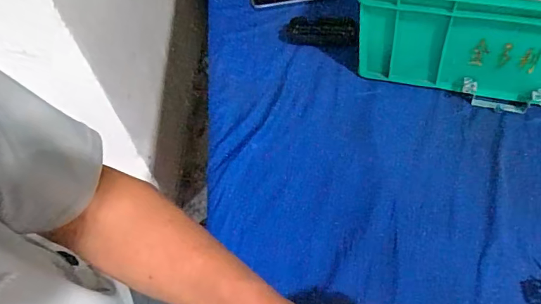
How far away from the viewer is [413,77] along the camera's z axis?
56.1 cm

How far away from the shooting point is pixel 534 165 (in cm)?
45.6

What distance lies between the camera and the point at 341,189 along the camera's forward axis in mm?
482

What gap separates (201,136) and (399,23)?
43.58 inches

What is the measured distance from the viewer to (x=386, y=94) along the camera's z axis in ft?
1.837

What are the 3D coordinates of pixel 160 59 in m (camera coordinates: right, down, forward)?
(-0.349, -0.301, 1.392)

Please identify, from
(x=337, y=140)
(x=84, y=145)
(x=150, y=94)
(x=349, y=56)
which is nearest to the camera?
(x=84, y=145)

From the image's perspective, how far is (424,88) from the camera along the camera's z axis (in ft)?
1.819

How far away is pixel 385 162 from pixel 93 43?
3.827ft

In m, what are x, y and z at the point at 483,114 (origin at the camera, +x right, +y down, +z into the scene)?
(0.292, -0.052, 0.521)

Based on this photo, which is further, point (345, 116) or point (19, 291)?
point (345, 116)

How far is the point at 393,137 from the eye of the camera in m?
0.517

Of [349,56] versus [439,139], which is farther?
[349,56]

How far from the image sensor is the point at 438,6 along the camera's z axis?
0.468m

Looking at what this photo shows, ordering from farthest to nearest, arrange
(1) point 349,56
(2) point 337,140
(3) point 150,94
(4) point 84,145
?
1. (3) point 150,94
2. (1) point 349,56
3. (2) point 337,140
4. (4) point 84,145

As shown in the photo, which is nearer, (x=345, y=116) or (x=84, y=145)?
(x=84, y=145)

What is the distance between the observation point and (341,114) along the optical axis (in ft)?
1.807

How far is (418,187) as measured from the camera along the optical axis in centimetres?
47.0

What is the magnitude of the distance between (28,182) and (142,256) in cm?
11.0

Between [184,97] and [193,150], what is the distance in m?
0.214

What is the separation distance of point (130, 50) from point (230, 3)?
0.730 metres

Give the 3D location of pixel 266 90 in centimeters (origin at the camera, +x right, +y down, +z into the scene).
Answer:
(-0.3, -8.9, 59.6)

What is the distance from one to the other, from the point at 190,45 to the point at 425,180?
4.299ft
